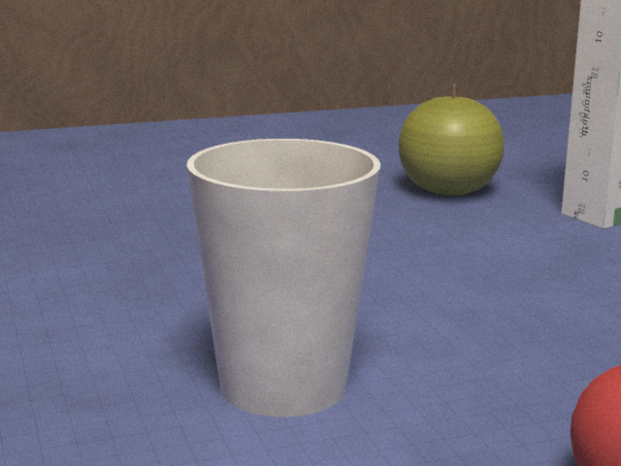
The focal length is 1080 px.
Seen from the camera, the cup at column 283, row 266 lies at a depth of 46.6 centimetres.
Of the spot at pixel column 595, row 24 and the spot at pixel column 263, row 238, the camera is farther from the spot at pixel column 595, row 24.
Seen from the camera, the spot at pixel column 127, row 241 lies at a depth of 72.5 centimetres.
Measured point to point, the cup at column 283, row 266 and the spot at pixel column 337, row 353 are 5.8 centimetres apart.
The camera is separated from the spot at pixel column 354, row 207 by 46.8 centimetres.
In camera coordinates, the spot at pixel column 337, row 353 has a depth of 49.8 centimetres.
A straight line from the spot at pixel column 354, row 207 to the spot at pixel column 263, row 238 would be 4.2 centimetres long.
